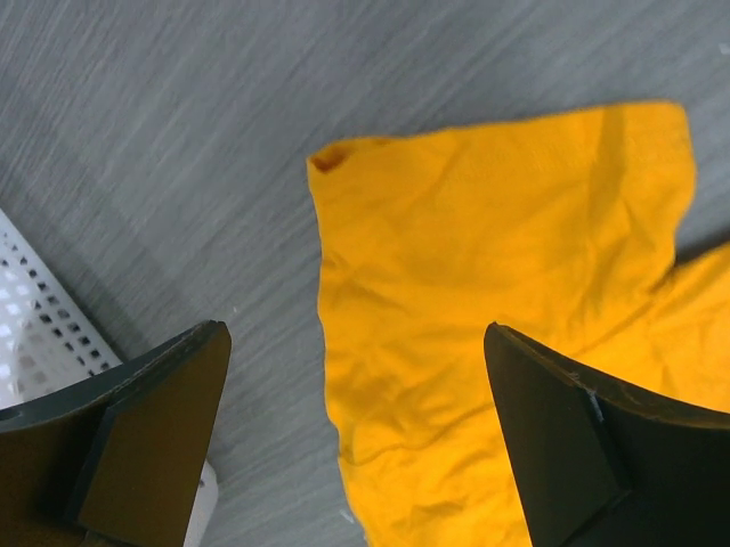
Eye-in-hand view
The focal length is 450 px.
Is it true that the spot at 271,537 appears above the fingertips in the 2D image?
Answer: no
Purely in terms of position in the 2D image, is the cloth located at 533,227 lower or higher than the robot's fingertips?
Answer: higher
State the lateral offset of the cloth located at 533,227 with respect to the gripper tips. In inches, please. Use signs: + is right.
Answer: +3.0
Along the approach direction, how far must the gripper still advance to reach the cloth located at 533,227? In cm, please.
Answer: 5.6
